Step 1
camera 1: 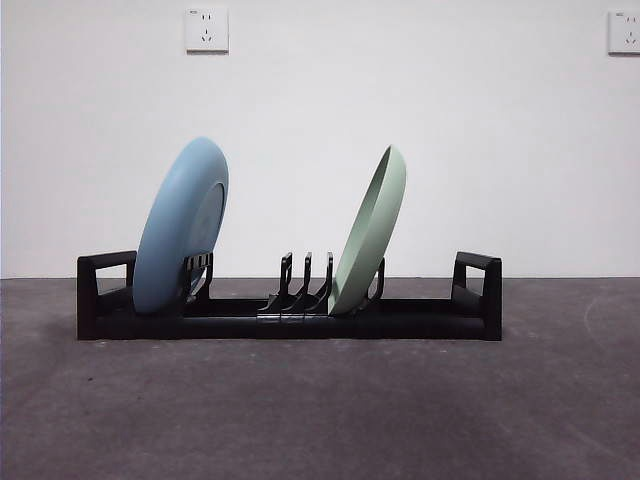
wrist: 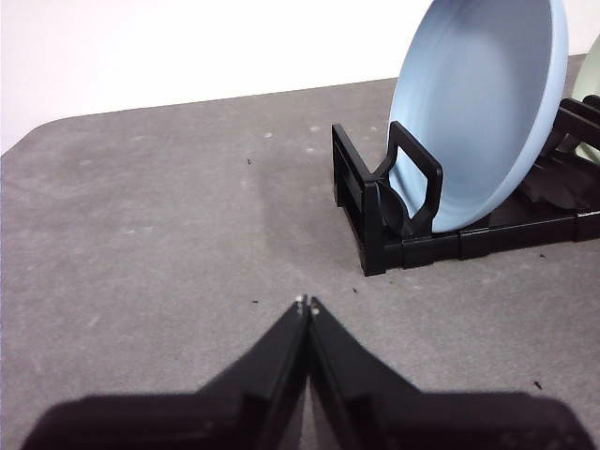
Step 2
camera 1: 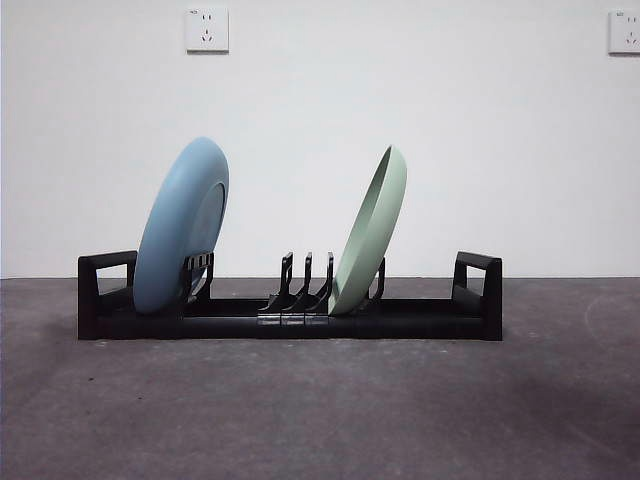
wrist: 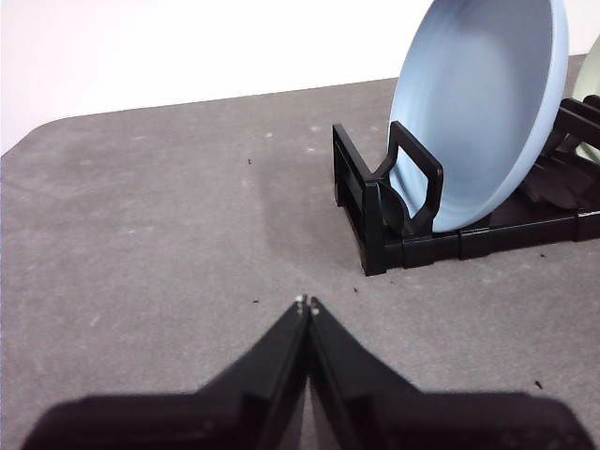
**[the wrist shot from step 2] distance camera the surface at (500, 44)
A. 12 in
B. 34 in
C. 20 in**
A

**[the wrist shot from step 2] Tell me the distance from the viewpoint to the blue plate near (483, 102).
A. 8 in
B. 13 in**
B

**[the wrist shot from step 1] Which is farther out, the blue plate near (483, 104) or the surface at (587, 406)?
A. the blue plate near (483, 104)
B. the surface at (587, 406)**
A

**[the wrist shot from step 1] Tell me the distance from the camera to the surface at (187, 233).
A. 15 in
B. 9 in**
A

